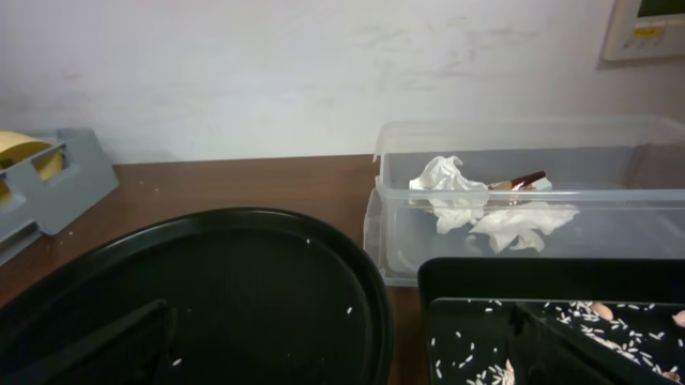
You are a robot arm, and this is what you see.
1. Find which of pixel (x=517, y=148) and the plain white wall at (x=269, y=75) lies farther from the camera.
the plain white wall at (x=269, y=75)
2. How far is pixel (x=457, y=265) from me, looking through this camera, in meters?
That's 0.300 m.
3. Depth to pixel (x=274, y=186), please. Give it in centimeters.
54.7 cm.
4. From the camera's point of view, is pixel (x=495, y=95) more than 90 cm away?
no
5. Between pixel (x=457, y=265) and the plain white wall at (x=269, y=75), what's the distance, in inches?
It comes to 17.2 in.
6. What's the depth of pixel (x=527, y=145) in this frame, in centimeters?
Estimated at 42.8 cm.
